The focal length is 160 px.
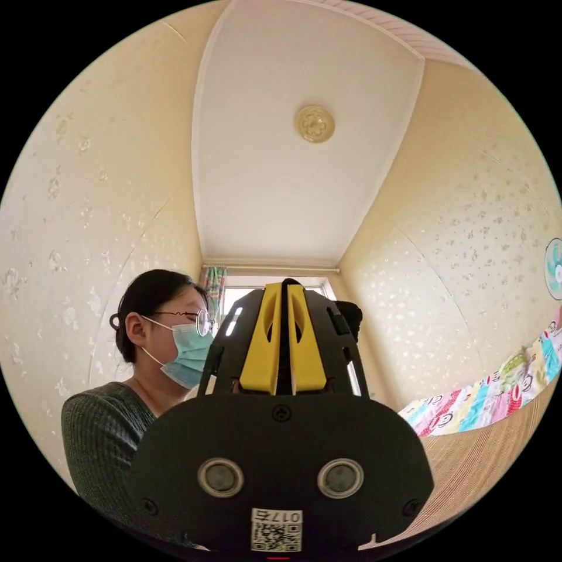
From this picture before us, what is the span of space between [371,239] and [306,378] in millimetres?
2720

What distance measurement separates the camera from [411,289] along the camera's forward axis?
1661 mm

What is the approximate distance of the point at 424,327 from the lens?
57.16 inches

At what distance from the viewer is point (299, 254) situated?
282.3cm

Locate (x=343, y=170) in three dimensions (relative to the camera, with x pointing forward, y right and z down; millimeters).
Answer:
(1678, 763, -1464)

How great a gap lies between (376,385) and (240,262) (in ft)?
9.24

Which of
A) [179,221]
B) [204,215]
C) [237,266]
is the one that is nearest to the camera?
[179,221]

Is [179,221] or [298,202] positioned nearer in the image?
[179,221]

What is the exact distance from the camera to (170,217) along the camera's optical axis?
3.808 feet

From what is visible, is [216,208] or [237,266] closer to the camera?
[216,208]

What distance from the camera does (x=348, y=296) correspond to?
9.167 feet

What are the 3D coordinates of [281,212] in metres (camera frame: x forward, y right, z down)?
(2.101, -0.007, -1.016)

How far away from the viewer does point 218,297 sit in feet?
7.16

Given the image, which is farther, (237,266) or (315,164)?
(237,266)

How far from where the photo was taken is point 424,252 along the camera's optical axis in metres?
1.44

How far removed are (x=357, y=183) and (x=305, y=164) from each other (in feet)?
2.61

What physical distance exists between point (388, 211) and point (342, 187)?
72.4cm

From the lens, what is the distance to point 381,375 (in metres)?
1.95

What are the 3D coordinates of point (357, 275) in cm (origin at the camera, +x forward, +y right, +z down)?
(264.1, 129.2, -20.3)

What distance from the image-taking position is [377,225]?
2.13 metres

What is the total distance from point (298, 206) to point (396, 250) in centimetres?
143.7

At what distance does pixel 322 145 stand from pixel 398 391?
3.20 m

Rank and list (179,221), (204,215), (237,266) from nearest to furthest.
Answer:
1. (179,221)
2. (204,215)
3. (237,266)
